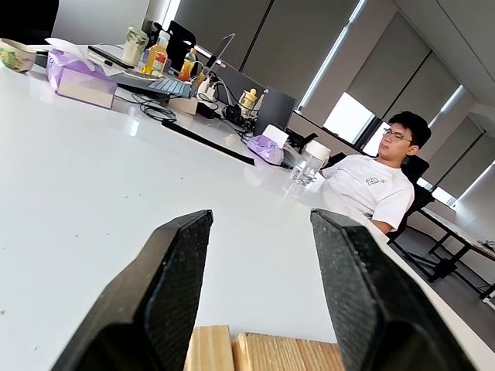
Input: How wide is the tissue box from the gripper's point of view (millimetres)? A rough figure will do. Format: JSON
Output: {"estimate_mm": 80}
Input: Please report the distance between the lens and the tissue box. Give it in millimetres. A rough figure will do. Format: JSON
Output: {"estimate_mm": 444}
